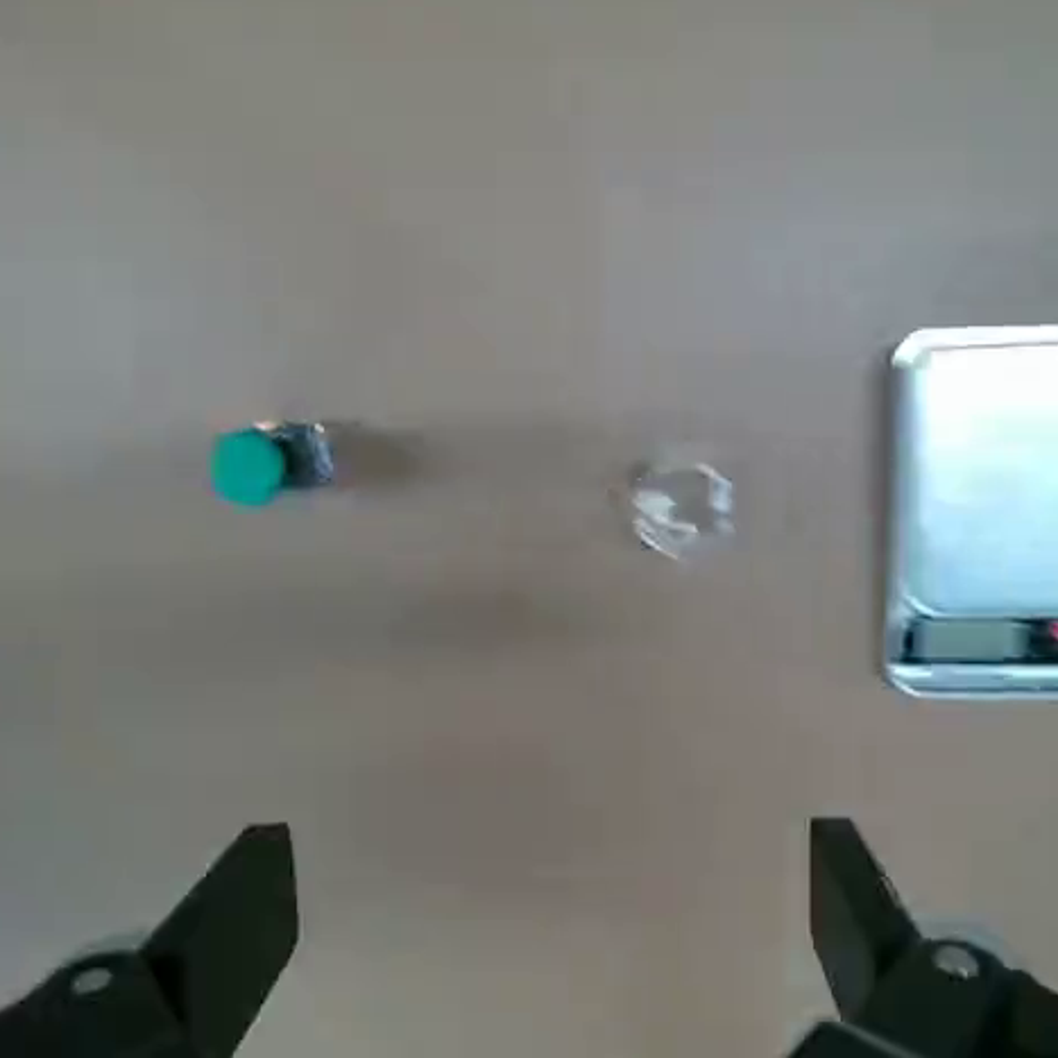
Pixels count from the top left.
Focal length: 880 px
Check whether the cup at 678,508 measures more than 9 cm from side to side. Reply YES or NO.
NO

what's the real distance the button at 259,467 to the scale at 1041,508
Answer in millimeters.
Just about 402 mm.

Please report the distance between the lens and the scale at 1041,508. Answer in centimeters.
Maybe 45.9 cm.

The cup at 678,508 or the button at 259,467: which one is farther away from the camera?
Farther: the cup

